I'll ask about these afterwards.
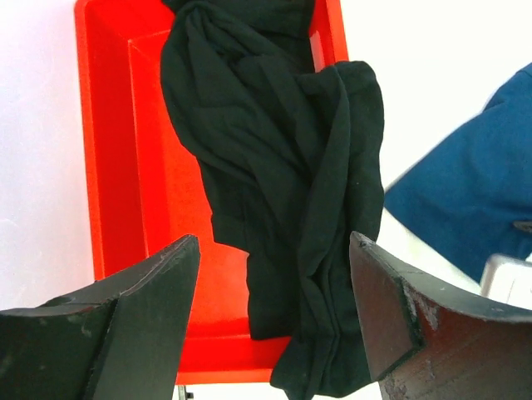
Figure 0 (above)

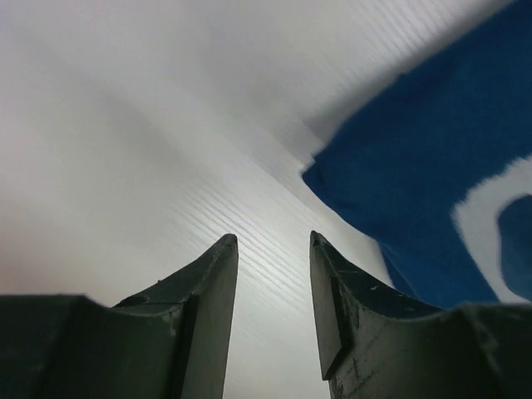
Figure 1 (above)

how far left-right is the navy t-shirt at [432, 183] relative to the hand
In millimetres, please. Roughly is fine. 104 mm right
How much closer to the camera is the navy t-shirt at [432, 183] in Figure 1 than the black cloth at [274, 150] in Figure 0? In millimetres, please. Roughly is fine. 116 mm
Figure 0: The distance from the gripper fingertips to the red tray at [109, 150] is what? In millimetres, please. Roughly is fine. 311 mm
